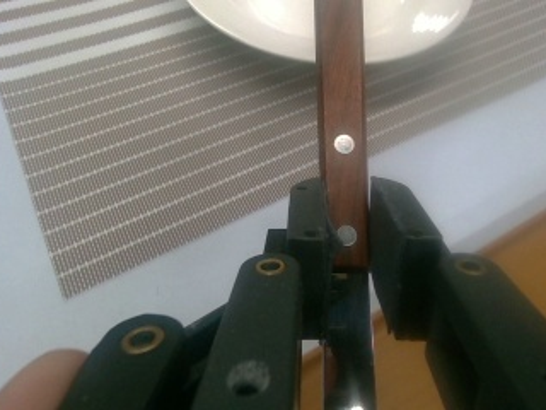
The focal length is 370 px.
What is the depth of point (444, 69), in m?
0.267
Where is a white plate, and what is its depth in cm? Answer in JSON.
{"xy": [284, 24], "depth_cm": 26.8}
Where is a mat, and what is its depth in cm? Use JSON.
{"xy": [161, 135], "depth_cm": 22.1}
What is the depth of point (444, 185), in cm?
22.2
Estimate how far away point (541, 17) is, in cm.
30.5
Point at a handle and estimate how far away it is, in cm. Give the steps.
Position in the image: (342, 128)
Edges: (320, 134), (366, 133)
Apparent size = sqrt((366 - 320)^2 + (134 - 133)^2) = 46 px
True size ≈ 1.3 cm
Depth = focal length * true size / apparent size = 370 * 1.3 / 46 = 10.5 cm
